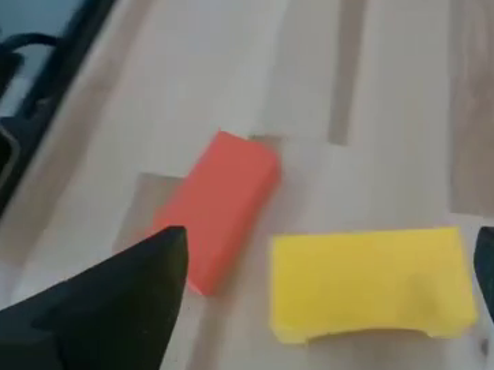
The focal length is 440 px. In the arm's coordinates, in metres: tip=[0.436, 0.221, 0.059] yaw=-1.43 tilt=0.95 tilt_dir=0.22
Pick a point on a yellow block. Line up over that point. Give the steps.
Yellow block: at (363, 280)
Going straight down, the gripper lands at: (336, 288)
Gap right in the picture ~ 0.008 m
Gap up in the picture ~ 0.003 m
Picture right, in the arm's axes = (cos(yaw), sin(yaw)) = (cos(-1.43), sin(-1.43)) = (0.140, -0.990)
Picture up, in the arm's axes = (-sin(yaw), cos(yaw)) = (0.990, 0.140)
Move = gap right * picture right + gap up * picture up = 0.008 * (0.140, -0.990) + 0.003 * (0.990, 0.140) = (0.004, -0.007) m
Target = tip + move = (0.436, 0.221) + (0.004, -0.007) = (0.440, 0.214) m
Distance to move = sqrt(0.004**2 + (-0.007)**2) = 0.008 m
Lined up already (within 0.02 m)? 0.008 < 0.02, so yes
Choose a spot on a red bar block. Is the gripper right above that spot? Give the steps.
Red bar block: at (221, 195)
Going straight down, the gripper lands at: (336, 288)
Gap right in the picture ~ -0.042 m
Gap up in the picture ~ 0.040 m
Picture right, in the arm's axes = (cos(yaw), sin(yaw)) = (cos(-1.43), sin(-1.43)) = (0.140, -0.990)
Picture up, in the arm's axes = (-sin(yaw), cos(yaw)) = (0.990, 0.140)
Move = gap right * picture right + gap up * picture up = -0.042 * (0.140, -0.990) + 0.040 * (0.990, 0.140) = (0.034, 0.047) m
Target = tip + move = (0.436, 0.221) + (0.034, 0.047) = (0.470, 0.268) m
Distance to move = sqrt(0.034**2 + 0.047**2) = 0.058 m
Lined up (within 0.02 m)? 0.058 >= 0.02, so no
